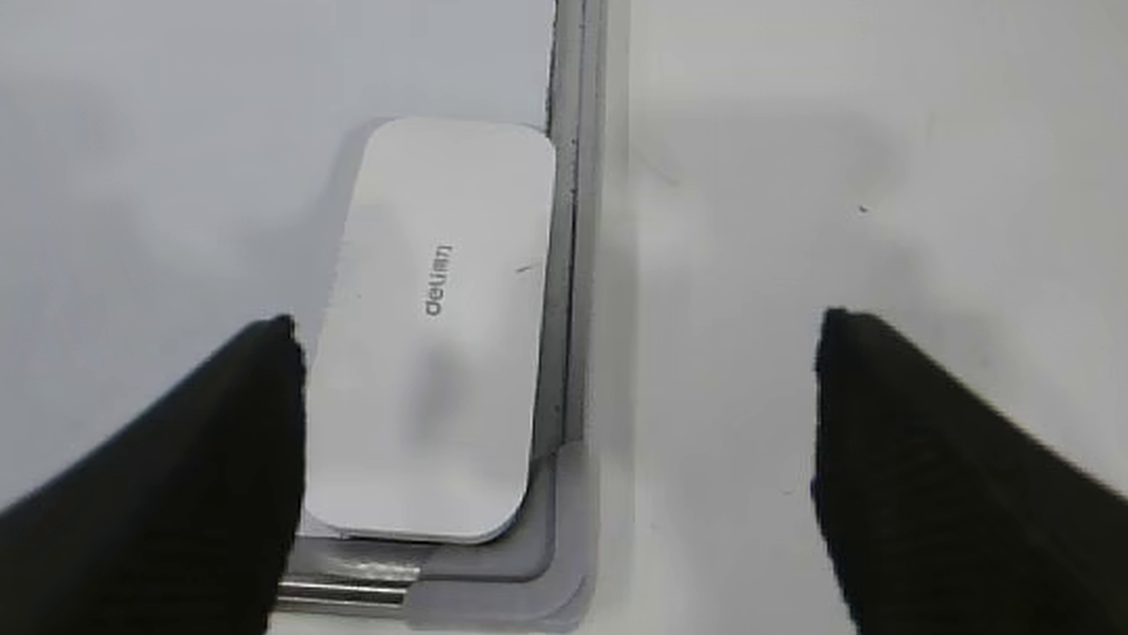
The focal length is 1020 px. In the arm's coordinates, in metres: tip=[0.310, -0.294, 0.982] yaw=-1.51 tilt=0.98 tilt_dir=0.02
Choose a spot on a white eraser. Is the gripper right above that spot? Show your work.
White eraser: at (433, 322)
Going straight down, the gripper lands at: (514, 612)
Offset right in the image ≈ -0.024 m
Offset up in the image ≈ 0.072 m
Image right, in the arm's axes = (cos(yaw), sin(yaw)) = (cos(-1.51), sin(-1.51)) = (0.061, -0.998)
Image up, in the arm's axes = (-sin(yaw), cos(yaw)) = (0.998, 0.061)
Move = offset right × image right + offset up × image up = -0.024 × (0.061, -0.998) + 0.072 × (0.998, 0.061) = (0.070, 0.028) m
Target = tip + move = (0.310, -0.294) + (0.070, 0.028) = (0.380, -0.266) m
Distance to move = √(0.070² + 0.028²) = 0.075 m
Lined up (within 0.02 m)? 0.075 ≥ 0.02, so no
